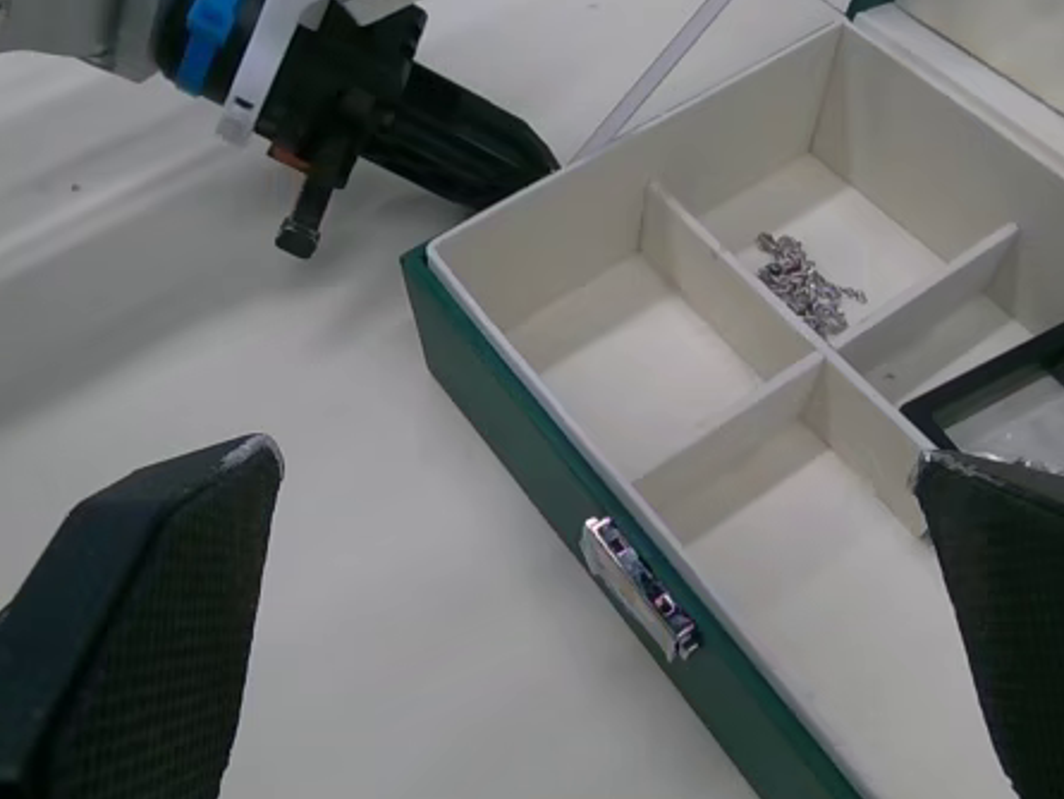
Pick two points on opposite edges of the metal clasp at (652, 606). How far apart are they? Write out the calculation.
True size ~ 3.7 cm
Endpoints: (584, 527), (692, 652)
Apparent size = sqrt((692 - 584)**2 + (652 - 527)**2) = 165 px
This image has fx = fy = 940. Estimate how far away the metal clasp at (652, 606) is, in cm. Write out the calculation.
Distance = focal length * true size / apparent size = 940 * 3.7 / 165 = 21.1 cm
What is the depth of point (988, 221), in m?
0.29
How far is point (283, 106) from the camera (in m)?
0.28
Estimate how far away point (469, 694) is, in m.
0.25
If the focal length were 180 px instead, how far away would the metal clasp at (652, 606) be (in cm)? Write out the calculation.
Distance = focal length * true size / apparent size = 180 * 3.7 / 165 = 4.0 cm
